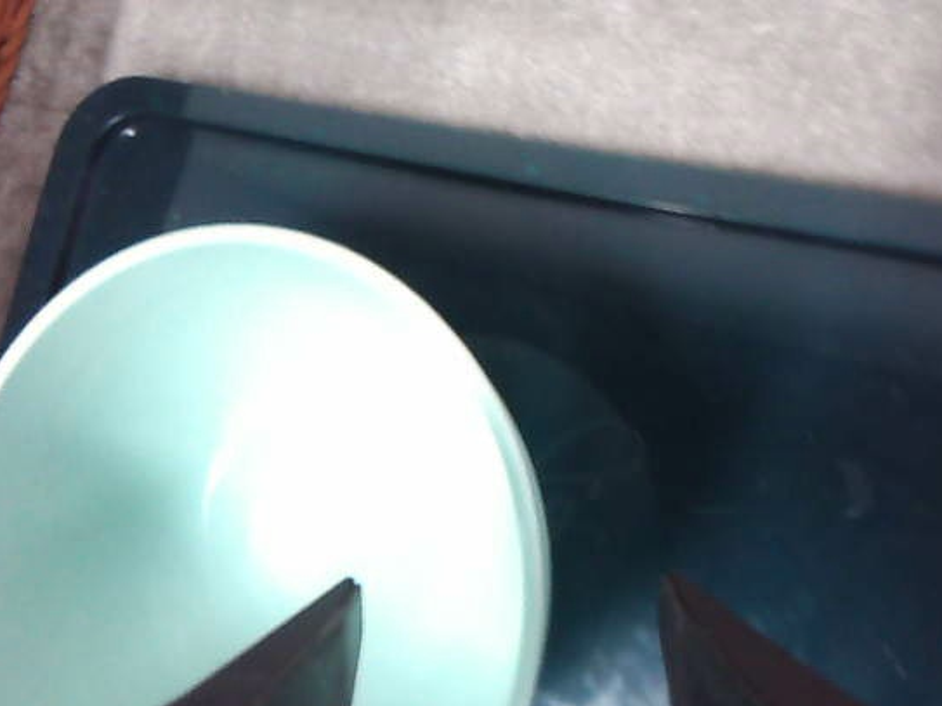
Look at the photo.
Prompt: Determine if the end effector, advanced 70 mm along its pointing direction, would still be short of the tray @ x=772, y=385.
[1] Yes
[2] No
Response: 2

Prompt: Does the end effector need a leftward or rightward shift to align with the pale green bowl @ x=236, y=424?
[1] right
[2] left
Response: 2

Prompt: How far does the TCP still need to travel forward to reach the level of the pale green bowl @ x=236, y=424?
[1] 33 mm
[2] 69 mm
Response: 2

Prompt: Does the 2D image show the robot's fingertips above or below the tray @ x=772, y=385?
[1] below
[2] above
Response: 1

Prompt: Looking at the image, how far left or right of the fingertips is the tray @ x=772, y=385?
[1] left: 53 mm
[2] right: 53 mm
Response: 2

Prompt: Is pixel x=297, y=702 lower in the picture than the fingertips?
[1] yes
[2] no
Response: 1

